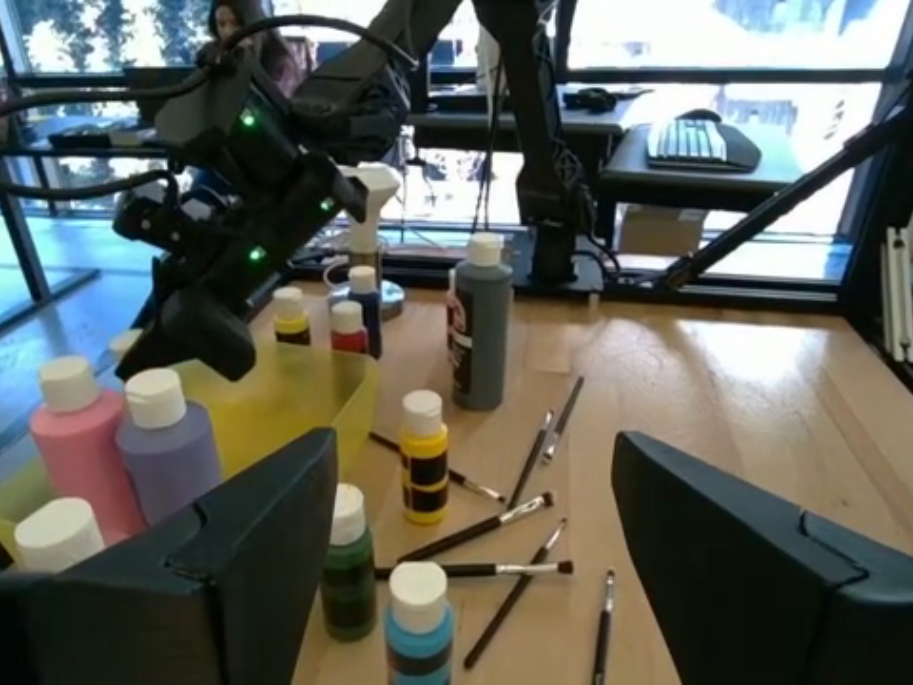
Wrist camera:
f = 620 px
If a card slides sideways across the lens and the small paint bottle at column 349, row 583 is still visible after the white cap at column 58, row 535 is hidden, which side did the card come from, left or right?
left
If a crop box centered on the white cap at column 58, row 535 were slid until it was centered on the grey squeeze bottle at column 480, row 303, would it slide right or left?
right
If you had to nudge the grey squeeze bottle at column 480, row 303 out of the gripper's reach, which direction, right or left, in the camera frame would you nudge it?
right
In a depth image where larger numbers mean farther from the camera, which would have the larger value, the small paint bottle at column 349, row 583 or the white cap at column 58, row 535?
the small paint bottle
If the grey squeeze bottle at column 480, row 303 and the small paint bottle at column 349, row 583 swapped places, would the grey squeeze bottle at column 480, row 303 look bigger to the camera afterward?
yes
